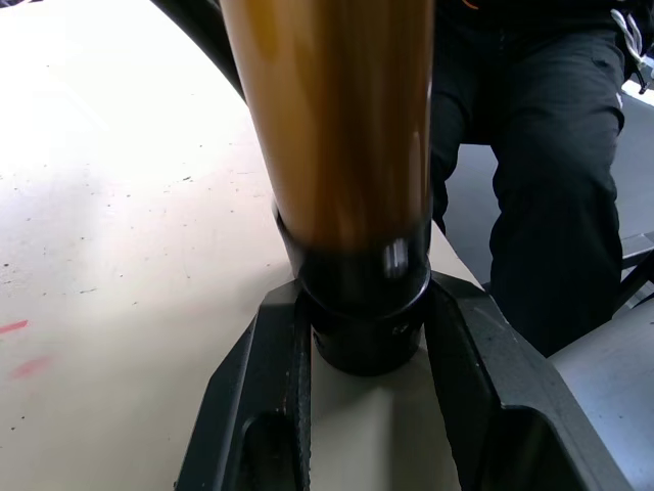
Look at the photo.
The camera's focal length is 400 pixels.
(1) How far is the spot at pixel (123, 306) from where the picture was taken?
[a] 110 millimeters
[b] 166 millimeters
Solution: a
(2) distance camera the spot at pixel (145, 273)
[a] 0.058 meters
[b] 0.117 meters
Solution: b
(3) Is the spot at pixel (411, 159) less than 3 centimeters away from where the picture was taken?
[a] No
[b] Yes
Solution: a
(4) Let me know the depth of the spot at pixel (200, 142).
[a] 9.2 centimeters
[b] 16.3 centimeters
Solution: b
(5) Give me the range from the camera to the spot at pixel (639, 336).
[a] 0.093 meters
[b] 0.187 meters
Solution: b
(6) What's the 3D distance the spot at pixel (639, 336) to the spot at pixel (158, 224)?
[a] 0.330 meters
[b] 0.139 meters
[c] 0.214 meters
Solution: c
